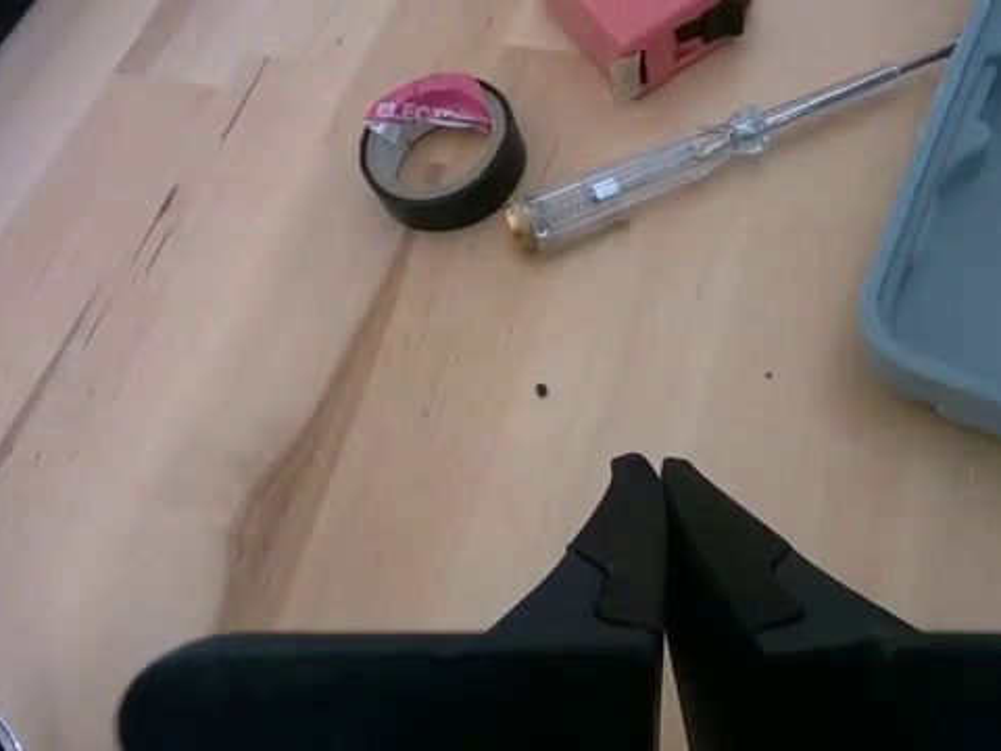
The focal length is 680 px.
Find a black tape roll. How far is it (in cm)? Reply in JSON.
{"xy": [445, 207], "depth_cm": 17.2}
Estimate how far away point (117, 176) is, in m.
0.20
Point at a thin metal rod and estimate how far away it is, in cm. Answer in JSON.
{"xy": [876, 80], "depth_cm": 17.8}
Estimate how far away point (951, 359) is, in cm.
14.9
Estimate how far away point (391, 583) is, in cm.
14.7
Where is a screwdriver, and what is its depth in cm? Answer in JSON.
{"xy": [551, 220], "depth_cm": 17.1}
